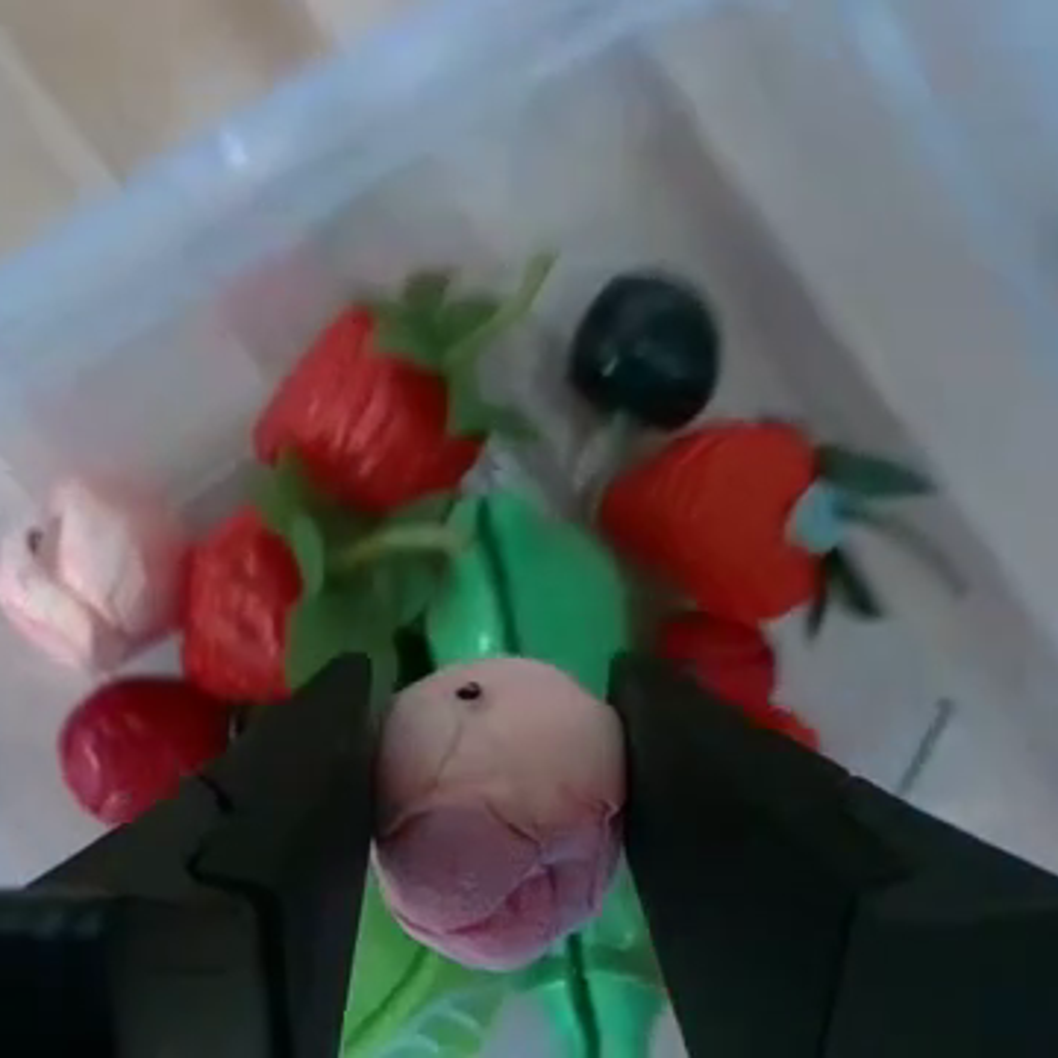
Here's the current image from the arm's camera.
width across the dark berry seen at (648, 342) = 0.9 inches
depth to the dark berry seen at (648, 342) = 5.7 inches
